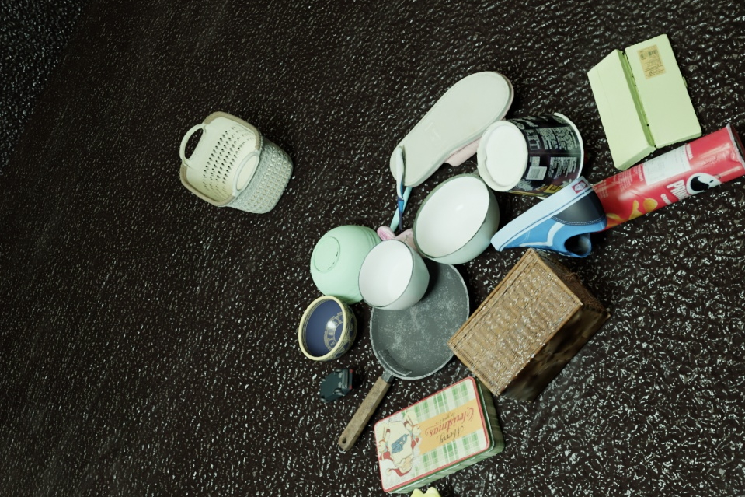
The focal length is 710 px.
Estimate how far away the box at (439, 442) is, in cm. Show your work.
Edges: (378, 461), (495, 410)
True size ~ 19.3 cm
Size in pixels = sqrt((495 - 378)**2 + (461 - 410)**2) = 128 px
Distance = focal length * true size / size in pixels = 710 * 19.3 / 128 = 107.1 cm
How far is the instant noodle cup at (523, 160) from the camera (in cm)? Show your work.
Edges: (476, 155), (583, 155)
True size ~ 16.2 cm
Size in pixels = 583 - 476 = 107 px
Distance = focal length * true size / size in pixels = 710 * 16.2 / 107 = 107.5 cm
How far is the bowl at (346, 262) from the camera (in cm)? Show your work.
Edges: (353, 225), (330, 295)
True size ~ 13.5 cm
Size in pixels = sqrt((353 - 330)**2 + (295 - 225)**2) = 74 px
Distance = focal length * true size / size in pixels = 710 * 13.5 / 74 = 129.5 cm
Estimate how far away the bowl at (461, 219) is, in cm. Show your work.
Edges: (457, 175), (457, 264)
True size ~ 14.4 cm
Size in pixels = 264 - 175 = 89 px
Distance = focal length * true size / size in pixels = 710 * 14.4 / 89 = 114.9 cm
